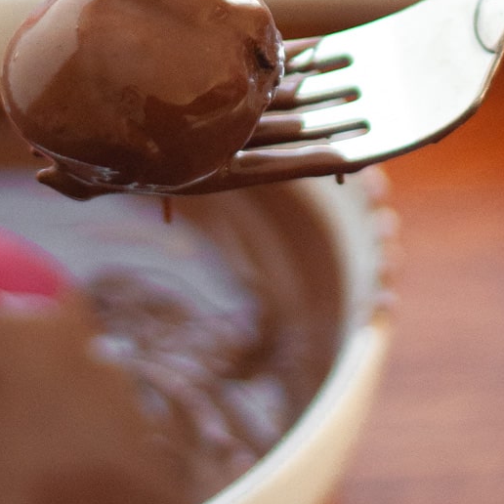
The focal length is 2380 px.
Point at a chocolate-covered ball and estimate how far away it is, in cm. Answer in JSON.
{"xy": [143, 68], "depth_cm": 29.7}
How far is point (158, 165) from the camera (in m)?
0.299
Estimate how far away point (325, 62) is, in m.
0.309
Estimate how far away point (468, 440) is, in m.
0.381
